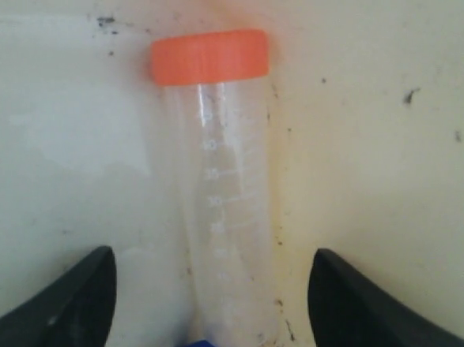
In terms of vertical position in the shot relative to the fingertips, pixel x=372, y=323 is further down.
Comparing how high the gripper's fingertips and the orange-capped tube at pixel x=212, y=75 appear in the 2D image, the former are lower.
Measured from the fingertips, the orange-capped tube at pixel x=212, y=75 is 6.0 centimeters away.
